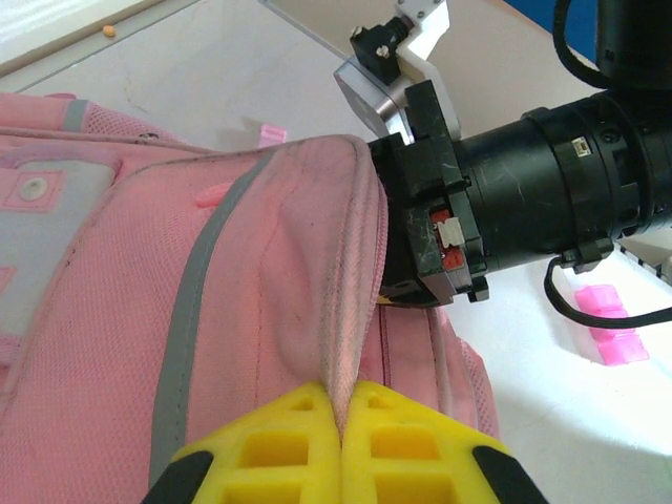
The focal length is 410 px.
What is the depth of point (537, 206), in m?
0.15
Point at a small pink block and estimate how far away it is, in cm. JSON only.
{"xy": [626, 349], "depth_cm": 42.8}
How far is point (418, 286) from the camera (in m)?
0.15
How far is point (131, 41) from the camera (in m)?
0.44
